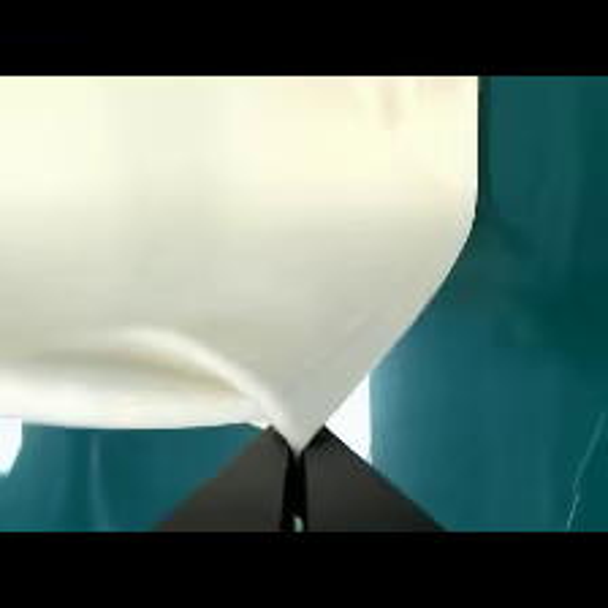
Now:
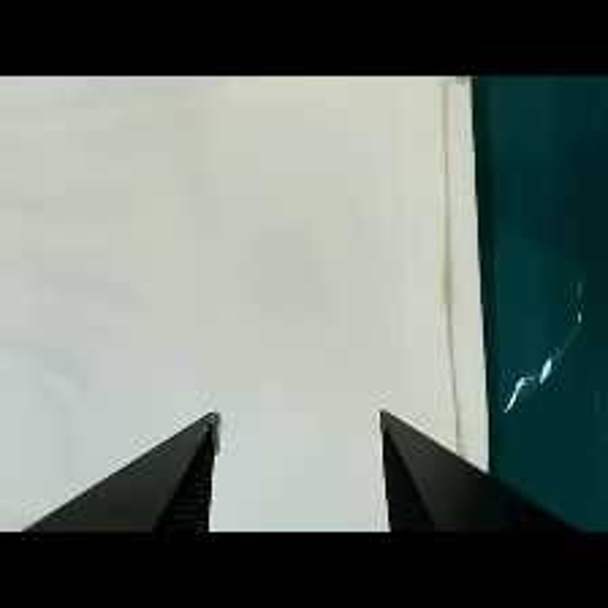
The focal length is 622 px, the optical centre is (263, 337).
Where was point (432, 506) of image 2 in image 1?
on the gripper
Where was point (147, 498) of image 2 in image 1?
on the gripper
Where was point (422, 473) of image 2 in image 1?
on the gripper
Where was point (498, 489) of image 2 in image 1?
on the gripper
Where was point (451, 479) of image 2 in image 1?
on the gripper
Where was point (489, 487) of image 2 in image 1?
on the gripper
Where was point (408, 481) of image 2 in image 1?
on the gripper
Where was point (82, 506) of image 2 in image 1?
on the gripper
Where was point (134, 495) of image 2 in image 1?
on the gripper
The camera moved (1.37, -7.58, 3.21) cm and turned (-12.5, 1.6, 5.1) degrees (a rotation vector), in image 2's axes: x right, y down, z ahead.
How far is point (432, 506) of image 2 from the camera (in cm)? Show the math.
Match in image 1: it moves with the camera, so can't triangulate
Depth ≈ 12.7 cm
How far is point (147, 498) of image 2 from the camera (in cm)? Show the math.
Match in image 1: it moves with the camera, so can't triangulate
Depth ≈ 11.6 cm
